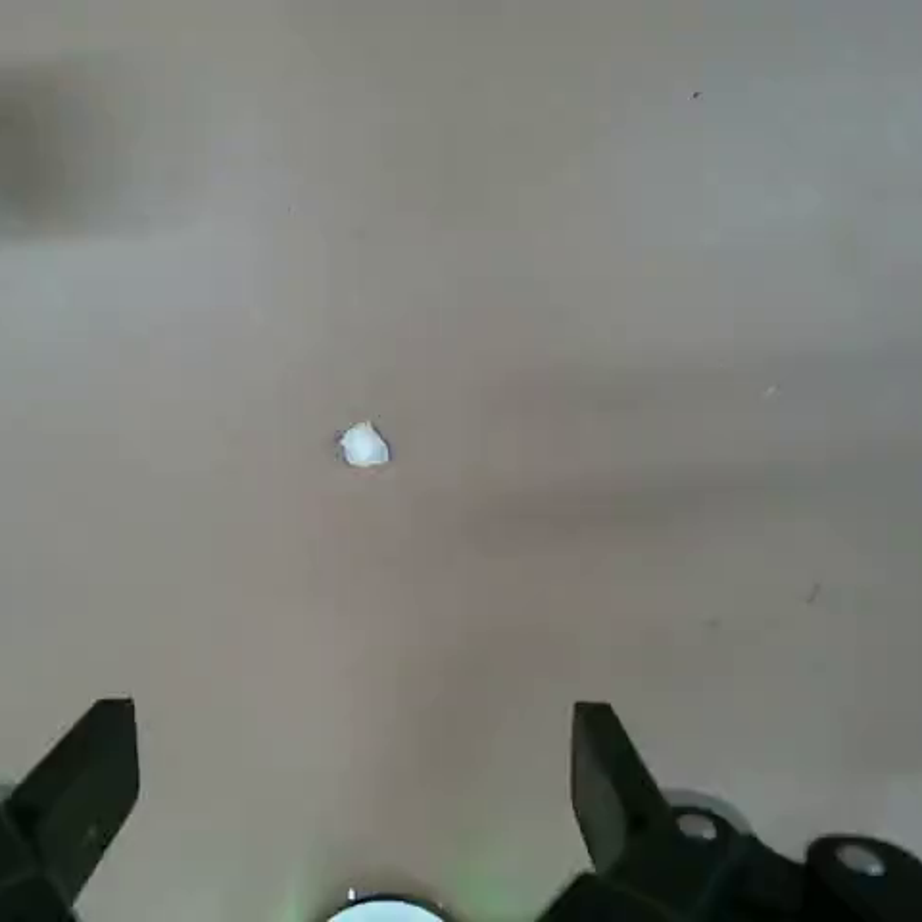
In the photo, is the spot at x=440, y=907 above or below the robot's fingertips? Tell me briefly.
The spot at x=440, y=907 appears below the robot's fingertips in the photo.
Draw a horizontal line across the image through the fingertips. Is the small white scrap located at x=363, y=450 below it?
No.
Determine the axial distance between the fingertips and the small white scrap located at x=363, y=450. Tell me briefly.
417 mm from the fingertips.
